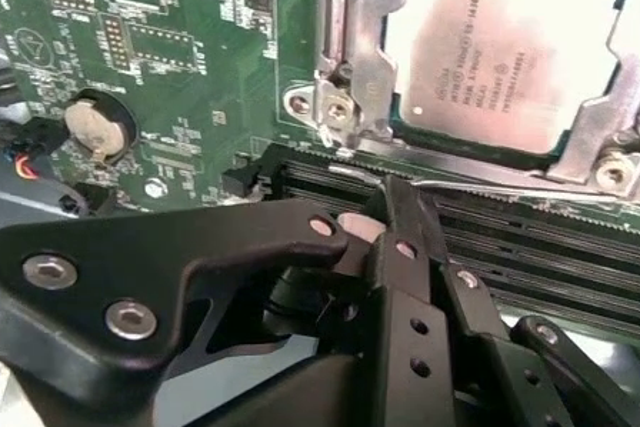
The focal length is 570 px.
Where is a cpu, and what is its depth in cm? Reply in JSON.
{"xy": [506, 57], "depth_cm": 12.3}
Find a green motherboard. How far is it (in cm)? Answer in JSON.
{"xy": [180, 27], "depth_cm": 15.1}
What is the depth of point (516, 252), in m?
0.17
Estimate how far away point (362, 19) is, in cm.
12.8
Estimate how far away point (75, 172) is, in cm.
20.5
